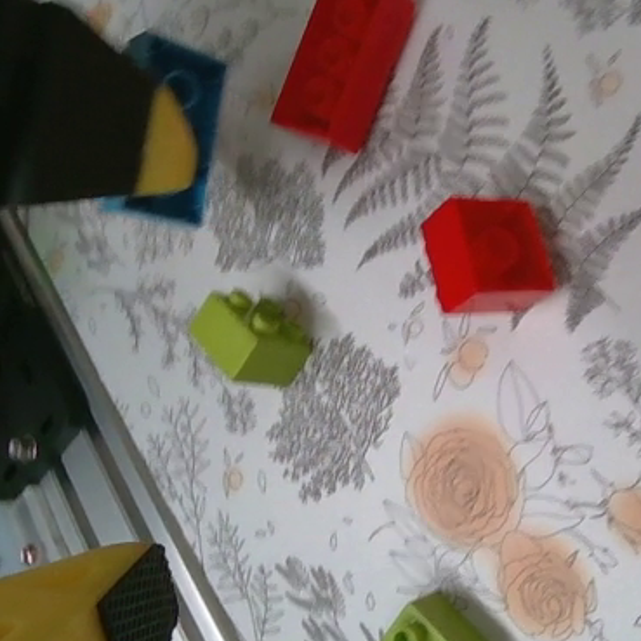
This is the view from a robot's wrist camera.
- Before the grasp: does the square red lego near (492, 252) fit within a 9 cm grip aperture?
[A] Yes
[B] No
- [A] Yes
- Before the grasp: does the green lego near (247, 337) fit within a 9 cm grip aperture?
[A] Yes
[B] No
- [A] Yes
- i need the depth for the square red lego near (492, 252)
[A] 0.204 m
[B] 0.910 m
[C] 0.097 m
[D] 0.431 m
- [A] 0.204 m
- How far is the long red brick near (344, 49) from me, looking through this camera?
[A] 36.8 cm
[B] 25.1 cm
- [B] 25.1 cm
